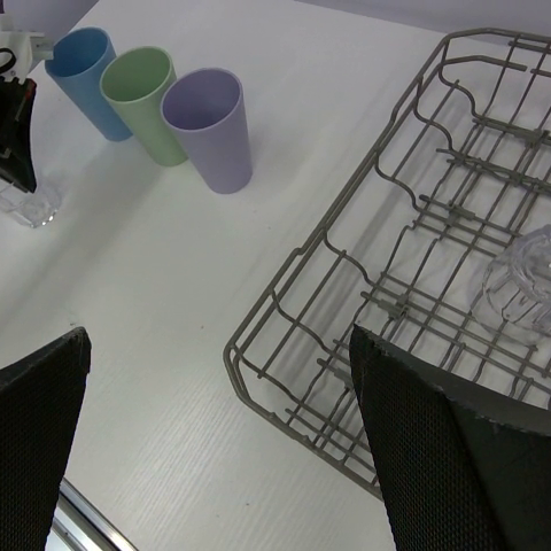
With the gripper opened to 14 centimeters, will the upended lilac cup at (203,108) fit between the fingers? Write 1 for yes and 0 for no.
1
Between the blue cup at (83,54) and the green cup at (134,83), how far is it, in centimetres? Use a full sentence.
The real-world distance between the green cup at (134,83) and the blue cup at (83,54) is approximately 10.0 centimeters.
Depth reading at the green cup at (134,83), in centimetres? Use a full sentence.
Judging by eye, the green cup at (134,83) is 54.3 centimeters from the camera.
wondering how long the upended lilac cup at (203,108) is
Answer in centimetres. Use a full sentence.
At its longest, the upended lilac cup at (203,108) measures roughly 13.6 centimeters.
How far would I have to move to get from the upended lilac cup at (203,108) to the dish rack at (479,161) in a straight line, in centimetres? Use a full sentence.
The actual distance between the upended lilac cup at (203,108) and the dish rack at (479,161) is close to 30.6 centimeters.
